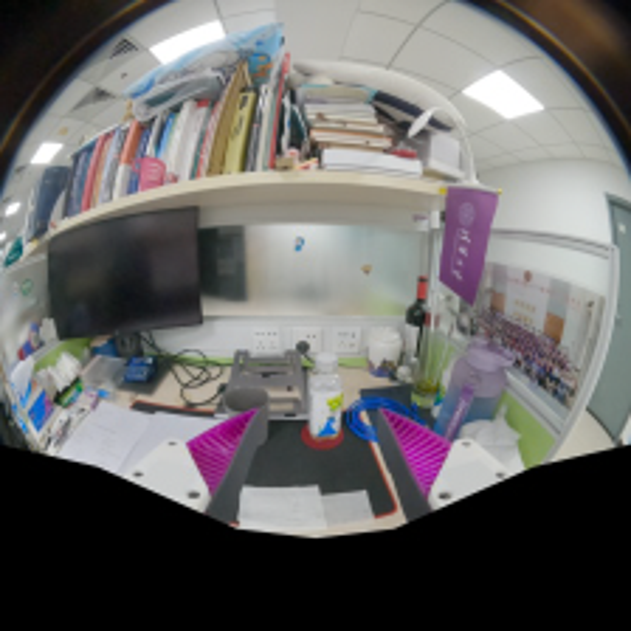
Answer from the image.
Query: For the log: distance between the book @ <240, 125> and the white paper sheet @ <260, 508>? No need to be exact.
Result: 701mm
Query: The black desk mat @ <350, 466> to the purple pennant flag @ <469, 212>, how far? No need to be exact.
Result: 492mm
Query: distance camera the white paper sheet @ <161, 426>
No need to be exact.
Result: 417mm
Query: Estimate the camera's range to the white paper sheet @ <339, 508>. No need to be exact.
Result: 288mm
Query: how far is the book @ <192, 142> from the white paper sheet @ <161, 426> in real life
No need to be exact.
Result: 621mm
